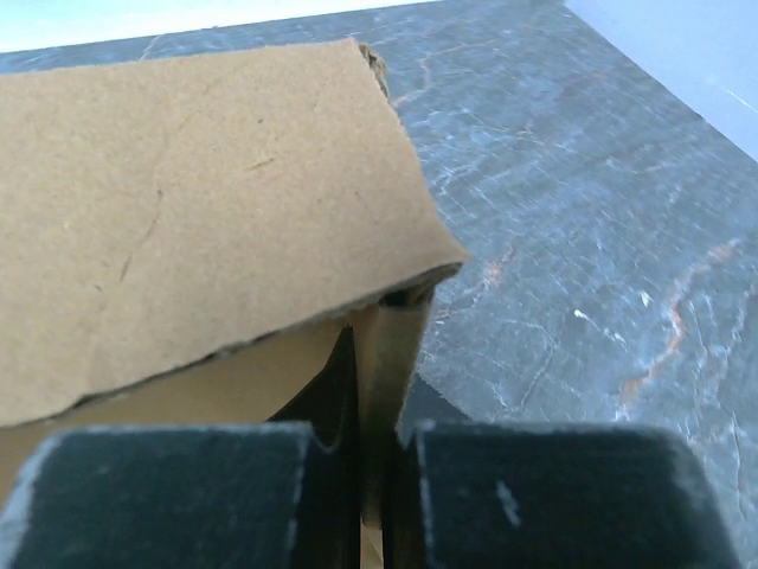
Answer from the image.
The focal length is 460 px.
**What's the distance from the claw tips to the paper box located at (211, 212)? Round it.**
8 centimetres.

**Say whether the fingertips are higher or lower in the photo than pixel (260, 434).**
Higher.

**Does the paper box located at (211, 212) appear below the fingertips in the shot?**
No.

